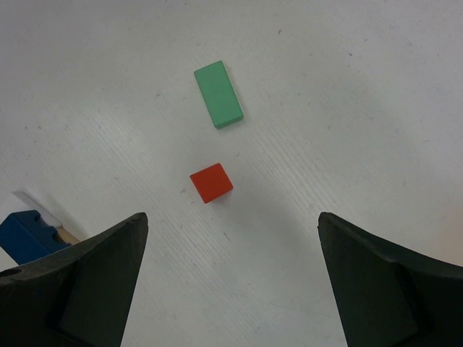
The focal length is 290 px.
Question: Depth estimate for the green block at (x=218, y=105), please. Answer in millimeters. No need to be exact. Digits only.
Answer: 269

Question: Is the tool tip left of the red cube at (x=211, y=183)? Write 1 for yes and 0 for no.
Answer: 0

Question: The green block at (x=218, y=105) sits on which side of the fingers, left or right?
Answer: left

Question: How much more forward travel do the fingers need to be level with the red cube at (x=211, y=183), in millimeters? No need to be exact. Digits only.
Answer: 86

